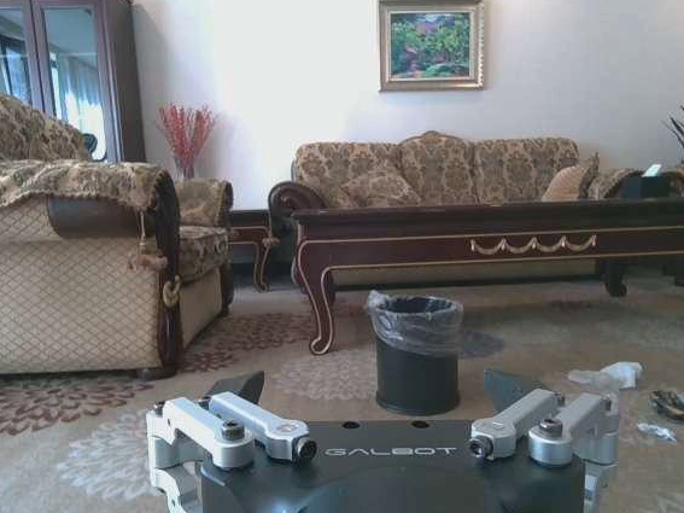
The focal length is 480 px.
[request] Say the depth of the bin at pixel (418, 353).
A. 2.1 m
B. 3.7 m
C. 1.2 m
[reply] C. 1.2 m
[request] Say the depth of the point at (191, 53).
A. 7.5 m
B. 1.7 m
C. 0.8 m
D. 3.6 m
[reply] D. 3.6 m
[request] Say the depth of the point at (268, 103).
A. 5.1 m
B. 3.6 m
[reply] B. 3.6 m
